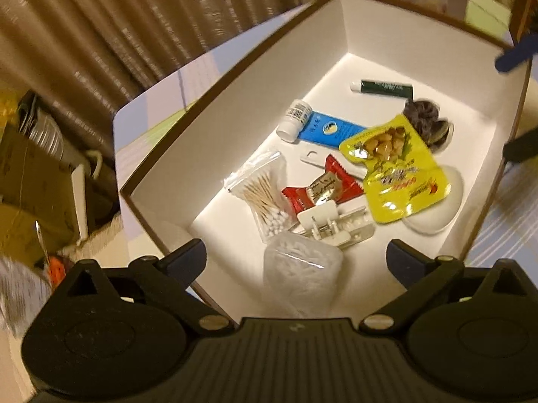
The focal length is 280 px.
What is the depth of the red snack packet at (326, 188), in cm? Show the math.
Actual span ~ 6.4 cm
Opposite edges: (295, 212), (347, 173)
Span in the image = sqrt((347 - 295)**2 + (212 - 173)**2) = 65 px
Depth = focal length * actual span / span in the image = 280 * 6.4 / 65 = 27.6 cm
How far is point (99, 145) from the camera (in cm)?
127.9
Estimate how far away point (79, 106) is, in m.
1.081
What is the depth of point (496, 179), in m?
0.155
